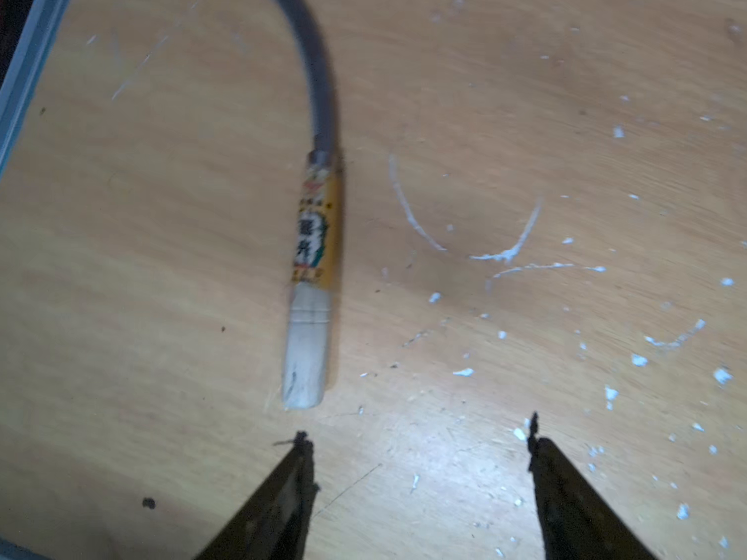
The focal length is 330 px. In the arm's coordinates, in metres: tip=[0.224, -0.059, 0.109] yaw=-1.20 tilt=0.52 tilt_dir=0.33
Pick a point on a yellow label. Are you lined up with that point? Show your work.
Yellow label: at (313, 264)
Going straight down, the gripper lands at: (413, 363)
Error right in the image ≈ -0.056 m
Error up in the image ≈ 0.056 m
Image right, in the arm's axes = (cos(yaw), sin(yaw)) = (cos(-1.20), sin(-1.20)) = (0.362, -0.932)
Image up, in the arm's axes = (-sin(yaw), cos(yaw)) = (0.932, 0.362)
Move = error right × image right + error up × image up = -0.056 × (0.362, -0.932) + 0.056 × (0.932, 0.362) = (0.032, 0.072) m
Target = tip + move = (0.224, -0.059) + (0.032, 0.072) = (0.256, 0.013) m
Length of the move = √(0.032² + 0.072²) = 0.079 m
Lined up (within 0.02 m)? 0.079 ≥ 0.02, so no
